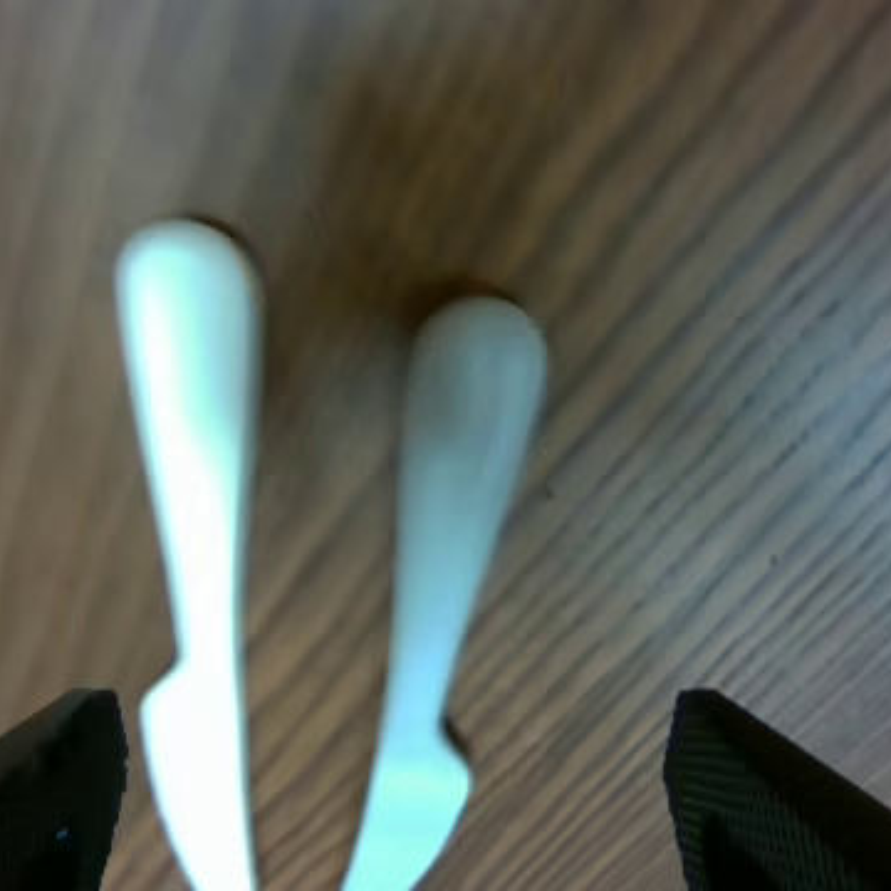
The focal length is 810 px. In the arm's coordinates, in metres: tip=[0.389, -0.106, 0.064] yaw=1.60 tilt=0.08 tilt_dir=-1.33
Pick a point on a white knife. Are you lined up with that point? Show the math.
White knife: at (478, 355)
Going straight down, the gripper lands at: (410, 483)
Gap right in the picture ~ 0.012 m
Gap up in the picture ~ 0.026 m
Picture right, in the arm's axes = (cos(yaw), sin(yaw)) = (cos(1.60), sin(1.60)) = (-0.029, 1.000)
Picture up, in the arm's axes = (-sin(yaw), cos(yaw)) = (-1.000, -0.029)
Move = gap right * picture right + gap up * picture up = 0.012 * (-0.029, 1.000) + 0.026 * (-1.000, -0.029) = (-0.026, 0.011) m
Target = tip + move = (0.389, -0.106) + (-0.026, 0.011) = (0.363, -0.095) m
Distance to move = sqrt((-0.026)**2 + 0.011**2) = 0.028 m
Lined up (within 0.02 m)? 0.028 >= 0.02, so no
